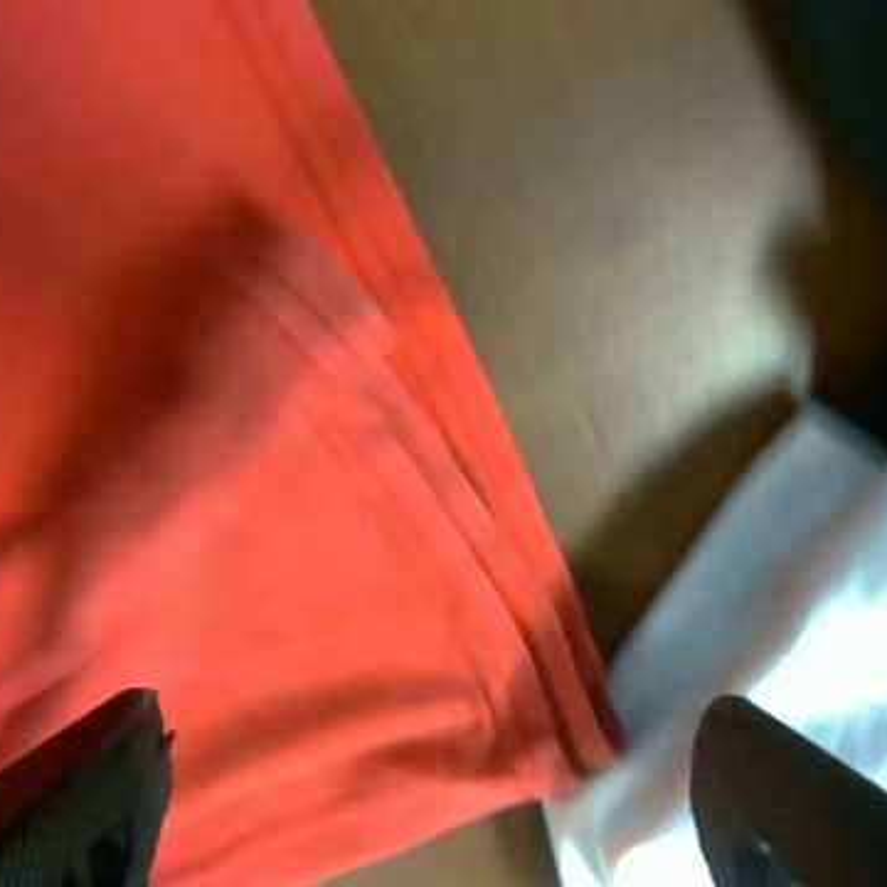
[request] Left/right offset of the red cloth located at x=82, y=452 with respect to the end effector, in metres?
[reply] 0.08 m left or so.
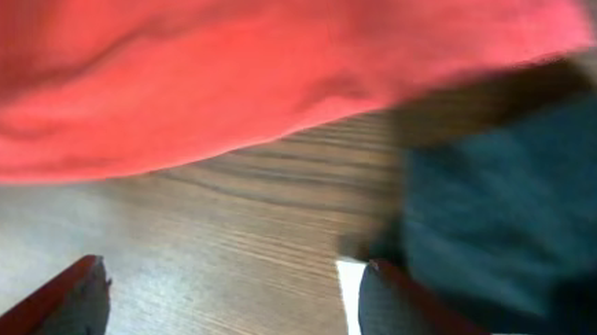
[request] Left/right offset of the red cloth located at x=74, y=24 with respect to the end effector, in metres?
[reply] 0.09 m left or so.
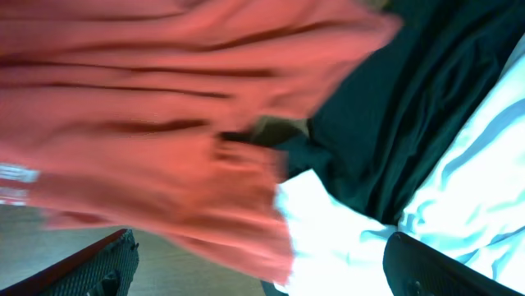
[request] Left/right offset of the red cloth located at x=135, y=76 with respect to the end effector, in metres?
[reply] 0.15 m left or so.
